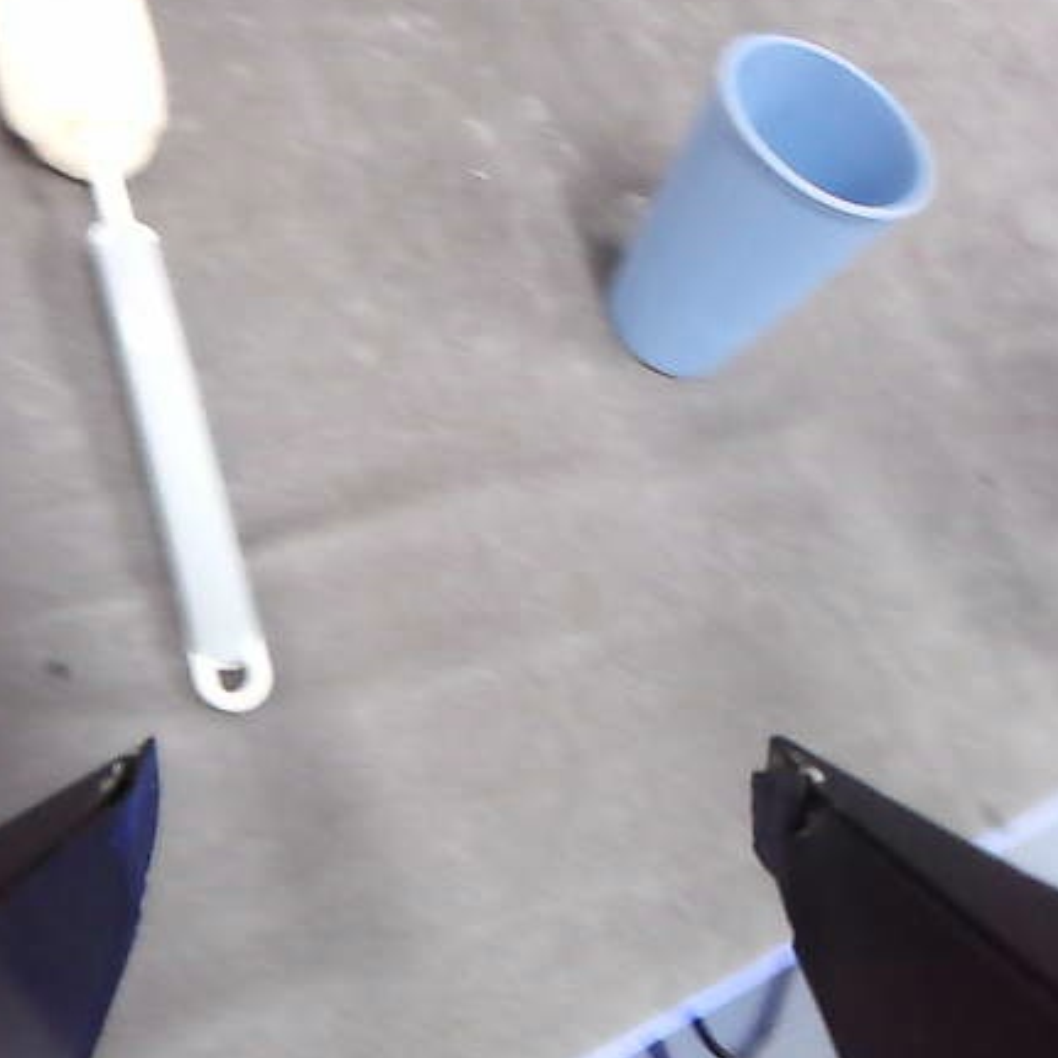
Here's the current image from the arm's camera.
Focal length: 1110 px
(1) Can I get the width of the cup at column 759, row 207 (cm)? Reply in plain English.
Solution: The cup at column 759, row 207 has a width of 7.2 cm.
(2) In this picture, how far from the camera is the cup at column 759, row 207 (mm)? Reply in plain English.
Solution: The camera sees the cup at column 759, row 207 at a depth of 353 mm.
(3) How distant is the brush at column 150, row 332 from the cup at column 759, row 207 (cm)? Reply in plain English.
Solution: Measured point to point, the cup at column 759, row 207 and the brush at column 150, row 332 are 19.5 cm apart.
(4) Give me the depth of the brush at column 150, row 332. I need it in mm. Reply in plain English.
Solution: The camera sees the brush at column 150, row 332 at a depth of 345 mm.
